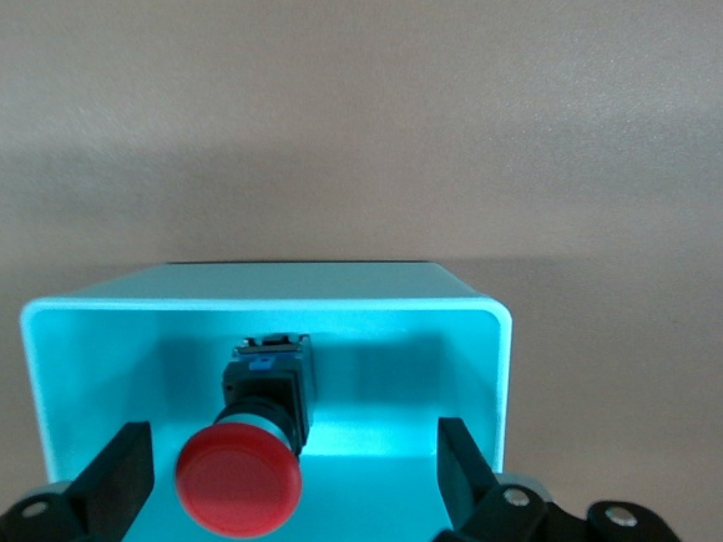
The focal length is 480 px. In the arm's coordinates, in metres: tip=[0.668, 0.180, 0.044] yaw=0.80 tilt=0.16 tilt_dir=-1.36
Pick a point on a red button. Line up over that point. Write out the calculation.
Red button: at (241, 479)
Spot straight below the gripper: (297, 430)
Error right in the image ≈ -0.013 m
Error up in the image ≈ 0.000 m
Image right, in the arm's axes = (cos(yaw), sin(yaw)) = (cos(0.80), sin(0.80)) = (0.697, 0.717)
Image up, in the arm's axes = (-sin(yaw), cos(yaw)) = (-0.717, 0.697)
Move = error right · image right + error up · image up = -0.013 · (0.697, 0.717) + 0.000 · (-0.717, 0.697) = (-0.009, -0.009) m
Target = tip + move = (0.668, 0.180) + (-0.009, -0.009) = (0.659, 0.171) m
Length of the move = √((-0.009)² + (-0.009)²) = 0.013 m
Lined up before moving (within 0.02 m)? 0.013 < 0.02, so yes
